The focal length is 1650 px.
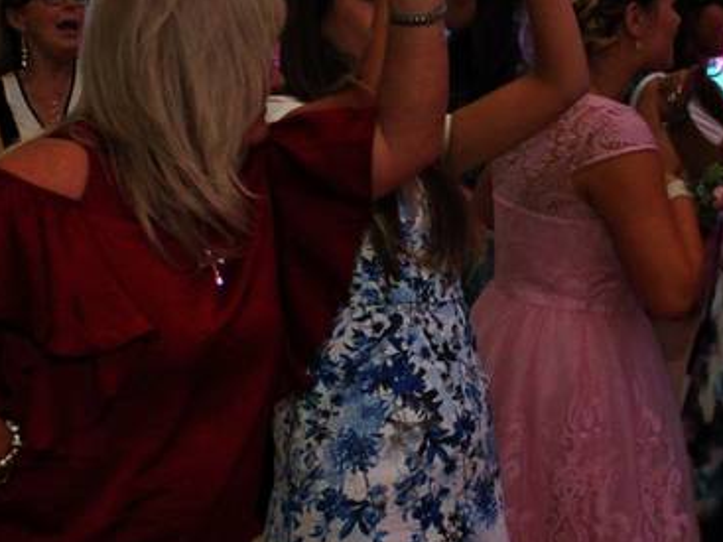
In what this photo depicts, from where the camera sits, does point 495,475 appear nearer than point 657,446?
Yes

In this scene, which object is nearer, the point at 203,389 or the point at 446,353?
the point at 203,389

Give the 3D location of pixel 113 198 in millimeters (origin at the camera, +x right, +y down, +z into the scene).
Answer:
(-222, -65, 1491)

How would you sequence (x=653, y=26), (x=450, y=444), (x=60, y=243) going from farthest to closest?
(x=653, y=26) → (x=450, y=444) → (x=60, y=243)

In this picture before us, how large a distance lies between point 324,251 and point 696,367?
1.42m

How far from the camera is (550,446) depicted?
236cm

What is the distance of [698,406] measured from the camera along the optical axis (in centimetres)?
286

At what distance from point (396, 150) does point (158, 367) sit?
0.34 metres

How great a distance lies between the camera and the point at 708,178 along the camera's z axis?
280 cm

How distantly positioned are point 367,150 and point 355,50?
11.9 inches

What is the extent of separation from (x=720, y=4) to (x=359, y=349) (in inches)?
64.1

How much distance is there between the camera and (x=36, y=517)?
1524 millimetres

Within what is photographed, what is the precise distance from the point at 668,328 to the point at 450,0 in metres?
0.74

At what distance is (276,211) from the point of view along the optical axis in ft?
5.29

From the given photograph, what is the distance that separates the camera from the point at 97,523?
1508mm

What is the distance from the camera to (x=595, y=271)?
2.37 metres

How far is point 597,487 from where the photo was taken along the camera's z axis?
2.35 meters

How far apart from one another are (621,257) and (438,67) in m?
0.72

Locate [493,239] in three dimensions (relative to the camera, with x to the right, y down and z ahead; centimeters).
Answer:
(21, -5, 266)

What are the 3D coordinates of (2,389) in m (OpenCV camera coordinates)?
(-0.34, 0.11, 1.56)

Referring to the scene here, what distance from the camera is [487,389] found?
6.61 feet

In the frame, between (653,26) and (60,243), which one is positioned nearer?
(60,243)

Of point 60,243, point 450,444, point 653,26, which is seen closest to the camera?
point 60,243
